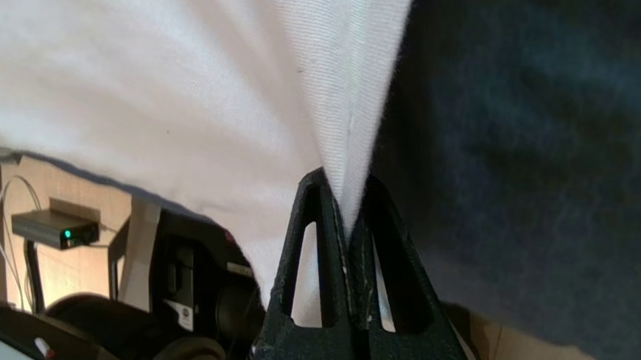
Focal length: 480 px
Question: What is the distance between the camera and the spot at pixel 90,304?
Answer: roughly 464 millimetres

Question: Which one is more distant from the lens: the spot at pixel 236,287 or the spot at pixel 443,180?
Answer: the spot at pixel 236,287

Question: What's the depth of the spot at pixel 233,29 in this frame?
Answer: roughly 139 millimetres

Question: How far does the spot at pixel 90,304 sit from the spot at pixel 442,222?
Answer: roughly 436 millimetres

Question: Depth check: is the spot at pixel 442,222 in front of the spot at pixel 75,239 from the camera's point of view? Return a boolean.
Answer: true

